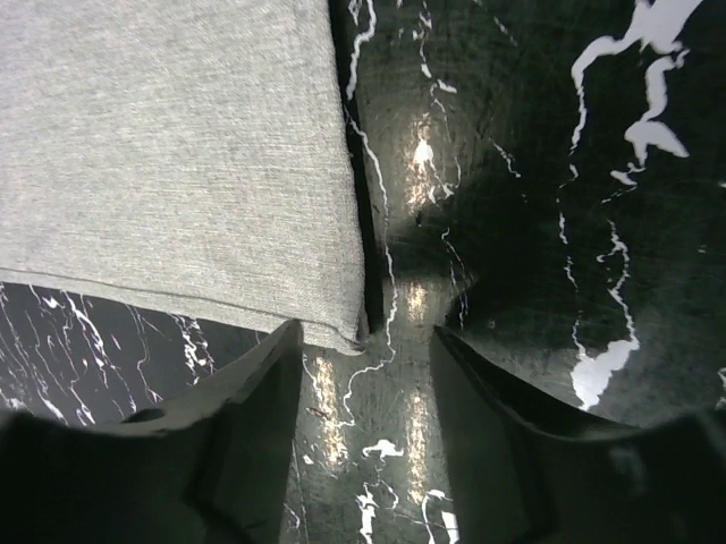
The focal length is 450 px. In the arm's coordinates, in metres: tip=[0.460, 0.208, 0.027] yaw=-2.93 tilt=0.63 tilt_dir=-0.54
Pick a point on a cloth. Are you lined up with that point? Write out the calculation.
Cloth: at (177, 176)
Going straight down, the gripper lands at: (384, 311)
Error right in the picture ≈ -0.092 m
Error up in the picture ≈ 0.041 m
Picture right, in the arm's axes = (cos(yaw), sin(yaw)) = (cos(-2.93), sin(-2.93)) = (-0.978, -0.210)
Picture up, in the arm's axes = (-sin(yaw), cos(yaw)) = (0.210, -0.978)
Move = error right × picture right + error up × picture up = -0.092 × (-0.978, -0.210) + 0.041 × (0.210, -0.978) = (0.099, -0.021) m
Goal = tip + move = (0.460, 0.208) + (0.099, -0.021) = (0.559, 0.187) m
Distance to move = √(0.099² + (-0.021)²) = 0.101 m
Lined up (within 0.02 m)? 0.101 ≥ 0.02, so no
